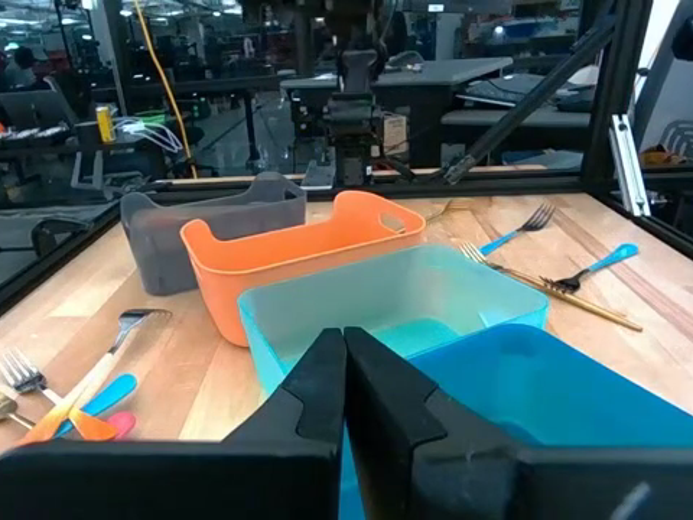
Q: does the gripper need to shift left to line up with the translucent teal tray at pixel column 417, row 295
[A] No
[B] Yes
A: [A] No
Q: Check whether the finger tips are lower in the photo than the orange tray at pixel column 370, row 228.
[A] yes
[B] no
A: [A] yes
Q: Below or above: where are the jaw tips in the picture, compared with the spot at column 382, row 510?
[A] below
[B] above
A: [B] above
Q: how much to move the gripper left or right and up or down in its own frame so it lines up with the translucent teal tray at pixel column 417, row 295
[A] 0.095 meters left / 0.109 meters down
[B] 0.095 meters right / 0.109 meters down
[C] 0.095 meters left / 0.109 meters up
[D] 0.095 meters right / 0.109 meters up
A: [B] 0.095 meters right / 0.109 meters down
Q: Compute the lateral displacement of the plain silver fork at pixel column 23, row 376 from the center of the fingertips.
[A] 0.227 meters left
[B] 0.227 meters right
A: [A] 0.227 meters left
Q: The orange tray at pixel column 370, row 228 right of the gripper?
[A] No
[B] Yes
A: [B] Yes
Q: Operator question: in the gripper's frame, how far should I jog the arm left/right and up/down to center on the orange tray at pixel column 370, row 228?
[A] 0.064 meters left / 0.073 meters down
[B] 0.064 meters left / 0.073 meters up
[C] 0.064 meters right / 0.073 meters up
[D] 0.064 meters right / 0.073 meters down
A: [D] 0.064 meters right / 0.073 meters down
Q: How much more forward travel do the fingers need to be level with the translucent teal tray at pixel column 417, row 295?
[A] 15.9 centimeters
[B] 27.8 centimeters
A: [B] 27.8 centimeters
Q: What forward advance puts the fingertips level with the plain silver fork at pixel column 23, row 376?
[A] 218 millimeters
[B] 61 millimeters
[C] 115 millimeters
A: [A] 218 millimeters
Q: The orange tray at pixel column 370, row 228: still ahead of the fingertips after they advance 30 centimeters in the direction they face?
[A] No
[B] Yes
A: [B] Yes
